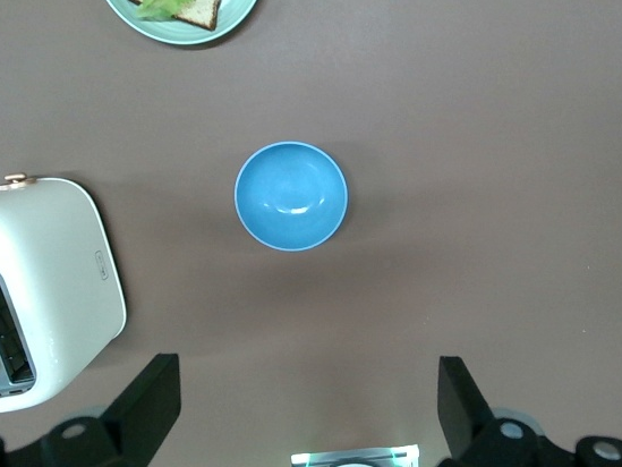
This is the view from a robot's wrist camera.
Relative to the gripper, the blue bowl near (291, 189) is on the left.
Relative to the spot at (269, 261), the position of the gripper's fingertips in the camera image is lower.
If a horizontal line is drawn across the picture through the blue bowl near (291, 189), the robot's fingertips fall below it.
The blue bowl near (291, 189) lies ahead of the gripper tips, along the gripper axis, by 16 in.
